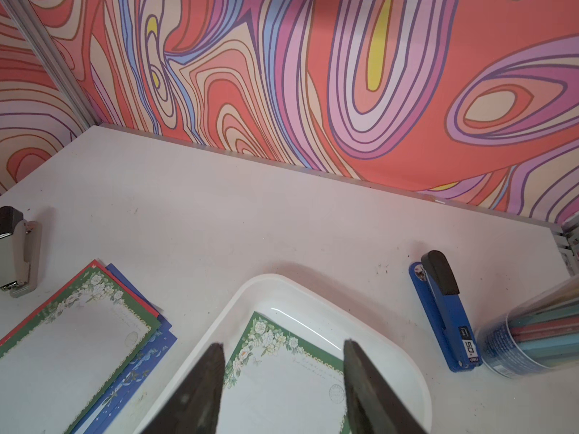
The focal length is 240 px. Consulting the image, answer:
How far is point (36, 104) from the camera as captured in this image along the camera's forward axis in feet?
1.868

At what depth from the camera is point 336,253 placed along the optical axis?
45.0cm

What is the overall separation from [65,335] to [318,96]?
1.875 ft

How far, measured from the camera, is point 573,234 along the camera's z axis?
0.506 metres

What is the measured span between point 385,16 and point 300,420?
55.3 centimetres

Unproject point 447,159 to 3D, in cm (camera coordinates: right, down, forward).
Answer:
(32.7, -11.2, 51.0)

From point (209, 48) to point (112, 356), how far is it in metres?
0.525

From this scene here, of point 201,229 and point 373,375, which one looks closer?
point 373,375

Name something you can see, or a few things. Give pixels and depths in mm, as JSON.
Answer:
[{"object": "blue stapler", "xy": [446, 311], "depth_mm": 353}, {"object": "grey stapler", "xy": [16, 252], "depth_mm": 392}]

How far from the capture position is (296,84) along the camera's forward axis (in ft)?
1.603

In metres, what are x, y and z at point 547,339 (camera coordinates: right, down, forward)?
(0.279, 0.124, 0.268)

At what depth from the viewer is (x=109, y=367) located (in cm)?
33.2

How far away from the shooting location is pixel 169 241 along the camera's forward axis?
455mm

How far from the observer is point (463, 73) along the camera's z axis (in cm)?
40.5

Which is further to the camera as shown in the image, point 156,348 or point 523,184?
point 523,184

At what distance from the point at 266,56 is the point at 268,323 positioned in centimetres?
45.0

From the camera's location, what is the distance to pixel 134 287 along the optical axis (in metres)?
0.402

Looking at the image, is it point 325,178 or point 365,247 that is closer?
point 365,247
